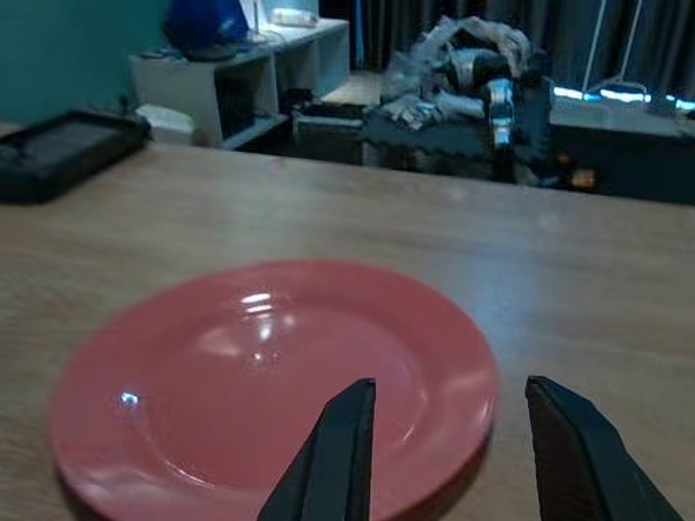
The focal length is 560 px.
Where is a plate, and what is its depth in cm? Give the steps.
Position in the image: (187, 405)
Edge pixels: (53, 445), (493, 361)
Apparent span = √((493 − 53)² + (445 − 361)²) = 448 px
Physical span ≈ 19.3 cm
Distance = focal length × physical span / apparent span = 560 × 19.3 / 448 = 24.1 cm
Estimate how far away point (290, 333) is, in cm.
30.8
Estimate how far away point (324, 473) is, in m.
0.077
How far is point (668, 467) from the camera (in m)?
0.241
